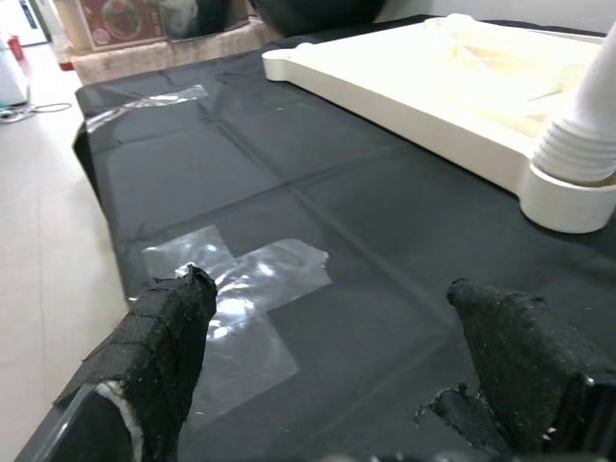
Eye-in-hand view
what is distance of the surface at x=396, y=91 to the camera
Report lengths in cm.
43.2cm or so.
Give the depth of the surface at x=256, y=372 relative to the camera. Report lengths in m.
0.202m from the camera.
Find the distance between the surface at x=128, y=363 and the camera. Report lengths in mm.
It's about 63mm away.
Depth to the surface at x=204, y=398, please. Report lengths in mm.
I'd estimate 192mm.
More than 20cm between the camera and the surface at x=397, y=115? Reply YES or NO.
YES
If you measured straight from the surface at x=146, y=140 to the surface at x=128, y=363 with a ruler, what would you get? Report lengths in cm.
~45.5cm
